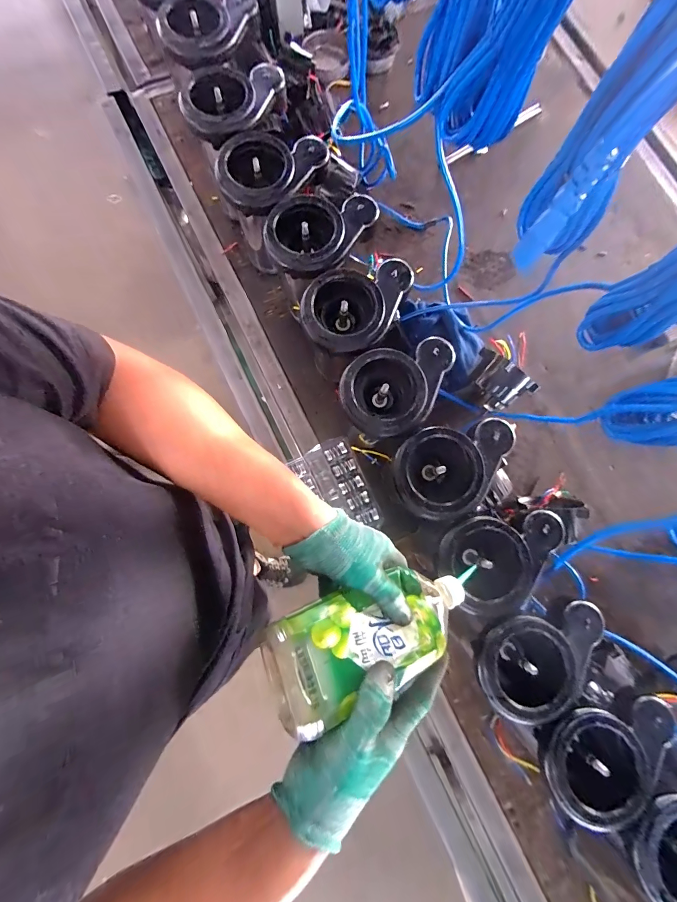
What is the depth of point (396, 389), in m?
0.458
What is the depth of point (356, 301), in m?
0.479
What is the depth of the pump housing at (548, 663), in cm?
43.6
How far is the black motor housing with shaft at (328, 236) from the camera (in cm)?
53.0
